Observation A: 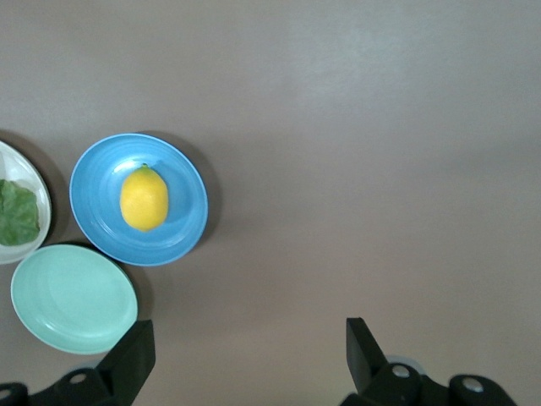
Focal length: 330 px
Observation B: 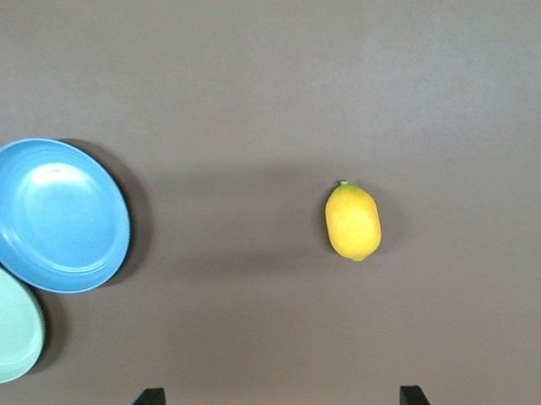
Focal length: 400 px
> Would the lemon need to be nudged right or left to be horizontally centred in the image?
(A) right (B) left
B
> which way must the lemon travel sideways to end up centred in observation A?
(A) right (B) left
A
